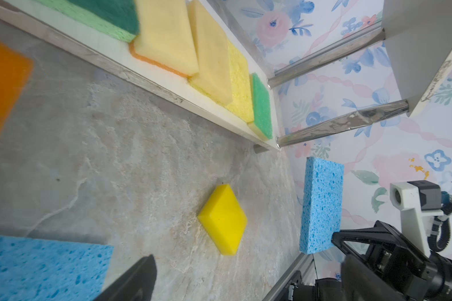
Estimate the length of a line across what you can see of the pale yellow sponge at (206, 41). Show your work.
Physical size ≈ 12.1 cm
Edges: (203, 6), (211, 98)
Apparent size = √((211 − 203)² + (98 − 6)²) = 92 px
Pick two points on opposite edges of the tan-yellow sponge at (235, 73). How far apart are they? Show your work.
Physical size ≈ 12.4 cm
Edges: (232, 43), (240, 118)
Apparent size = √((240 − 232)² + (118 − 43)²) = 75 px
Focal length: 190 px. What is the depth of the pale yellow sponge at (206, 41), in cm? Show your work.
Depth = focal length × physical size / apparent size = 190 × 12.1 / 92 = 25.0 cm
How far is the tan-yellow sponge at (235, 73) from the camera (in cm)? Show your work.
Depth = focal length × physical size / apparent size = 190 × 12.4 / 75 = 31.4 cm
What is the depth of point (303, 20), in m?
0.680
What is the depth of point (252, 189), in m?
0.461
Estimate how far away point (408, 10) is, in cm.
28.1
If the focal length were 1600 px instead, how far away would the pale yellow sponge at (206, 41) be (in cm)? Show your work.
Depth = focal length × physical size / apparent size = 1600 × 12.1 / 92 = 210.4 cm
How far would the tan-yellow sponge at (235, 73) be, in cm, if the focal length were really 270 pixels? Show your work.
Depth = focal length × physical size / apparent size = 270 × 12.4 / 75 = 44.6 cm
